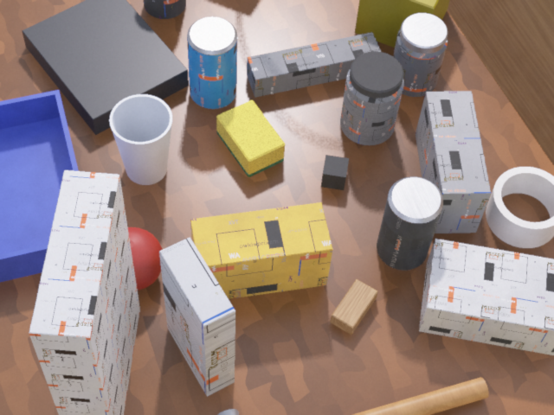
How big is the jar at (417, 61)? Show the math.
Actual size ~ 11.8 cm
Endpoints: (411, 96), (427, 14)
Apparent size = sqrt((427 - 411)**2 + (96 - 14)**2) = 84 px
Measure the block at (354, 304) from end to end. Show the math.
Actual size ~ 6.3 cm
Endpoints: (340, 327), (367, 285)
Apparent size = sqrt((367 - 340)**2 + (327 - 285)**2) = 50 px
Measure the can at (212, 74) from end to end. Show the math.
Actual size ~ 13.0 cm
Endpoints: (212, 17), (212, 108)
Apparent size = 108 - 17 = 91 px
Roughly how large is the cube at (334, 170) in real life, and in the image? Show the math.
Actual size ~ 4.1 cm
Endpoints: (332, 187), (337, 157)
Apparent size = sqrt((337 - 332)**2 + (187 - 157)**2) = 30 px
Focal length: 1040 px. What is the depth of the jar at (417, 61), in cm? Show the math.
Distance from the camera = focal length * actual size / apparent size = 1040 * 11.8 / 84 = 146.1 cm
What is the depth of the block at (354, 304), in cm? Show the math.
Distance from the camera = focal length * actual size / apparent size = 1040 * 6.3 / 50 = 131.0 cm
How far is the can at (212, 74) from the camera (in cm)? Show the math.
Distance from the camera = focal length * actual size / apparent size = 1040 * 13.0 / 91 = 148.6 cm
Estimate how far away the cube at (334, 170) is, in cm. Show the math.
Distance from the camera = focal length * actual size / apparent size = 1040 * 4.1 / 30 = 142.1 cm
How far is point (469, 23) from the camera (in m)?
1.85
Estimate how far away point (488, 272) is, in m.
1.25
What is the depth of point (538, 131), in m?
1.74
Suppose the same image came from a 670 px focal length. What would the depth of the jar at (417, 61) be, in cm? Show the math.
Distance from the camera = focal length * actual size / apparent size = 670 * 11.8 / 84 = 94.1 cm
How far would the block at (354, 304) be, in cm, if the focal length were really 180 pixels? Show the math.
Distance from the camera = focal length * actual size / apparent size = 180 * 6.3 / 50 = 22.7 cm
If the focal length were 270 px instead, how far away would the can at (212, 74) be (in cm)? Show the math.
Distance from the camera = focal length * actual size / apparent size = 270 * 13.0 / 91 = 38.6 cm
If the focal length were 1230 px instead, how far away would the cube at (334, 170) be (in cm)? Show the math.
Distance from the camera = focal length * actual size / apparent size = 1230 * 4.1 / 30 = 168.1 cm
